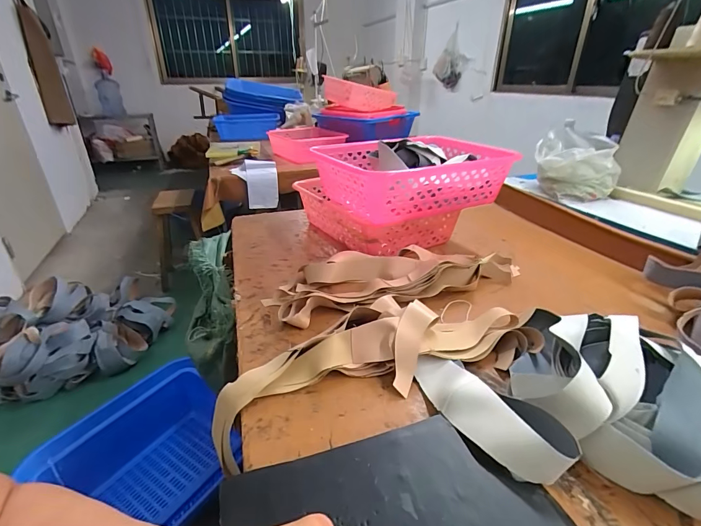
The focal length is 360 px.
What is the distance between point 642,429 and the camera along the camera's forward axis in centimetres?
38.3

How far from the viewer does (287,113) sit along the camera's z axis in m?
2.21

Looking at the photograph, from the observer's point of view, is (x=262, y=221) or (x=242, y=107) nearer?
(x=262, y=221)

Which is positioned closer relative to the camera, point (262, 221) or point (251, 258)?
point (251, 258)

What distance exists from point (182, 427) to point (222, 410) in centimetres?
88.9

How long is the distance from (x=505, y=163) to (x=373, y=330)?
0.50m

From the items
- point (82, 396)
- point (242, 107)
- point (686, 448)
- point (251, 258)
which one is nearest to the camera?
point (686, 448)

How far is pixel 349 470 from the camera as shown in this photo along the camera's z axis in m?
0.38

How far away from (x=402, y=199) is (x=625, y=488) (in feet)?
1.73

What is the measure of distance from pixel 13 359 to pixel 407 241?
4.673 ft

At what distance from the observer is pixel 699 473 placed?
33.9 cm

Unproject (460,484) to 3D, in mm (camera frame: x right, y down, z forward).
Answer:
(113, 228, 374)

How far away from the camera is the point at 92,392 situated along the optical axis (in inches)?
53.04

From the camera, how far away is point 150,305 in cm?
158.0

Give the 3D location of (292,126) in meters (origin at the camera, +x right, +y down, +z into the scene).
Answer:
(-0.323, -0.762, 2.031)

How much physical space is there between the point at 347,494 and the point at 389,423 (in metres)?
0.11

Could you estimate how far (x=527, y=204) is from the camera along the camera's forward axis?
1124 millimetres

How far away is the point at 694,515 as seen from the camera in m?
0.35

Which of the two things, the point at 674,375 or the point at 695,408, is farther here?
the point at 674,375

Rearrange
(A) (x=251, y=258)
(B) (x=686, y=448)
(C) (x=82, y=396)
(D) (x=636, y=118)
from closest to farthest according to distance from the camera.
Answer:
(B) (x=686, y=448)
(A) (x=251, y=258)
(D) (x=636, y=118)
(C) (x=82, y=396)

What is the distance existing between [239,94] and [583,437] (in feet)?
7.82

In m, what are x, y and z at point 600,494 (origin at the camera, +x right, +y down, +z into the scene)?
(0.261, 0.241, 0.381)

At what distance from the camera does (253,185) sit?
1552mm
